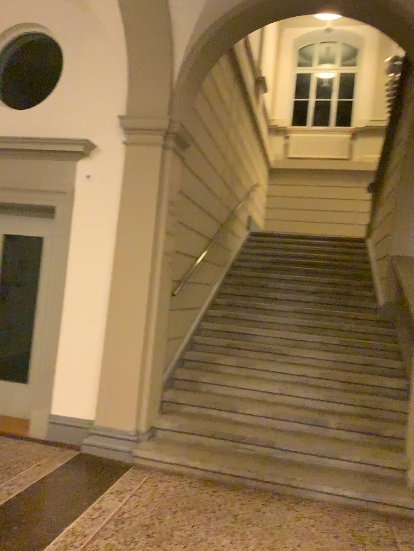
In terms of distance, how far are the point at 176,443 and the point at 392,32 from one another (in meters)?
4.01

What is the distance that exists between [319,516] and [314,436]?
0.86 m

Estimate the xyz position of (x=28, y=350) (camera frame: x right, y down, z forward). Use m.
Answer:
(-1.86, 0.85, 4.80)

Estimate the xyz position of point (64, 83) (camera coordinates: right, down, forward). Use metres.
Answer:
(-1.37, -1.80, 4.45)

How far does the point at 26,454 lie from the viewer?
147 inches

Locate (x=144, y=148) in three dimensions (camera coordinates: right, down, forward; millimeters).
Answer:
(-553, -1085, 4113)

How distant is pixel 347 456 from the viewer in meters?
3.81

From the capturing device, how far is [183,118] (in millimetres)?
4188

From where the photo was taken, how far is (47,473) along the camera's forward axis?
342cm

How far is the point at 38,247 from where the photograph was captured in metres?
4.79

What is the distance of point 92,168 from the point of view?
432 centimetres

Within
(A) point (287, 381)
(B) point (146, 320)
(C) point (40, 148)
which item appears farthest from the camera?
(A) point (287, 381)

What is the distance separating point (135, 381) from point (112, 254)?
1.17 m

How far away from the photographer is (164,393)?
466 centimetres

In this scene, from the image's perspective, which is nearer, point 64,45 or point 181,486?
point 181,486

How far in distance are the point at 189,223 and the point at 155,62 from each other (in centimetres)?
152

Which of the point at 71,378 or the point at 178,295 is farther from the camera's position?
the point at 178,295

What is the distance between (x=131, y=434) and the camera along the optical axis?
157 inches

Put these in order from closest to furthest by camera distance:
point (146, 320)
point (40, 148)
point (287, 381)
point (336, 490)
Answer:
point (336, 490), point (146, 320), point (40, 148), point (287, 381)

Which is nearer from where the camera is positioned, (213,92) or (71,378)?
(71,378)

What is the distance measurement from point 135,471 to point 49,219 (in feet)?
8.51

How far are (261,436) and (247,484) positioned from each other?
20.9 inches

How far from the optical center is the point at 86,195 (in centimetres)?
431
